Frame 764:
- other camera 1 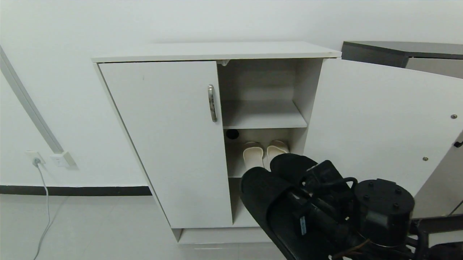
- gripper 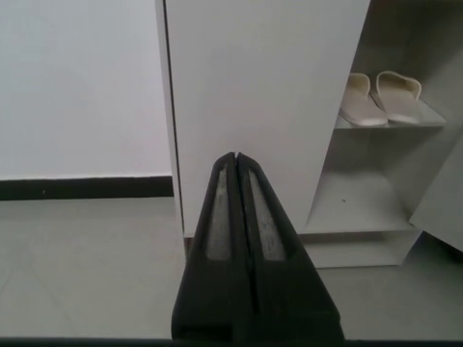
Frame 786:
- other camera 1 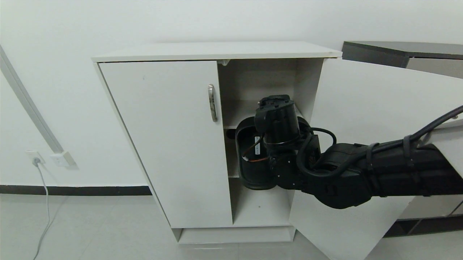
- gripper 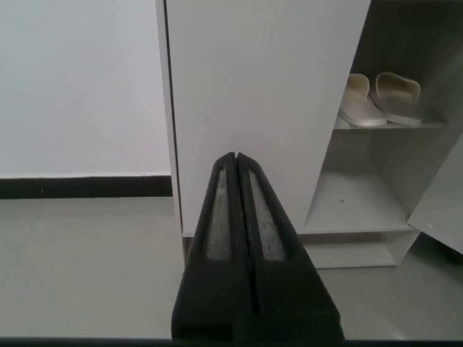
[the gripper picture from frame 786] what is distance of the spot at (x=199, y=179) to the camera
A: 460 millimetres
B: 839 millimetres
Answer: A
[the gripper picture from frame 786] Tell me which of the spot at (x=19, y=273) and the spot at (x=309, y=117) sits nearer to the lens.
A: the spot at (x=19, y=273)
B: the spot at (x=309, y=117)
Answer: B
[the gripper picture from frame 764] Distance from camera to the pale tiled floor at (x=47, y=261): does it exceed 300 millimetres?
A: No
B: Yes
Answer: B
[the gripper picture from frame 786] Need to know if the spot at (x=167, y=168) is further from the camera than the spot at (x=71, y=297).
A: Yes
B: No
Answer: A
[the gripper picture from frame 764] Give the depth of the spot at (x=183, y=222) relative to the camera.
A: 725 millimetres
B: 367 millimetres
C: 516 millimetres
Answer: C
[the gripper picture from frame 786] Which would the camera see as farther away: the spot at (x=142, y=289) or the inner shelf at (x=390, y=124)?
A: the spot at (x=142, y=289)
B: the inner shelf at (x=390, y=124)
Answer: A
